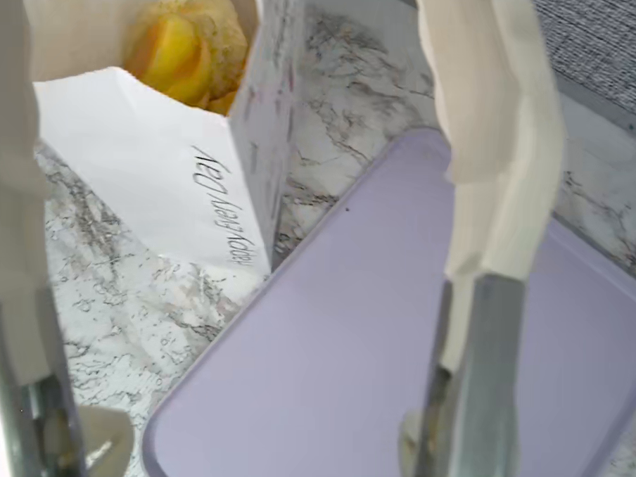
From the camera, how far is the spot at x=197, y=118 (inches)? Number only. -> 7.7
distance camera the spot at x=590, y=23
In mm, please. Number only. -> 472
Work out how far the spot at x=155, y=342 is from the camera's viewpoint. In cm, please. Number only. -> 41.4
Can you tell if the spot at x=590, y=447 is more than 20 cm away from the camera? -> yes
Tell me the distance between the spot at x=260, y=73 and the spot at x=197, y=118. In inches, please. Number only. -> 2.1
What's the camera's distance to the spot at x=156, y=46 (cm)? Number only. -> 25.6
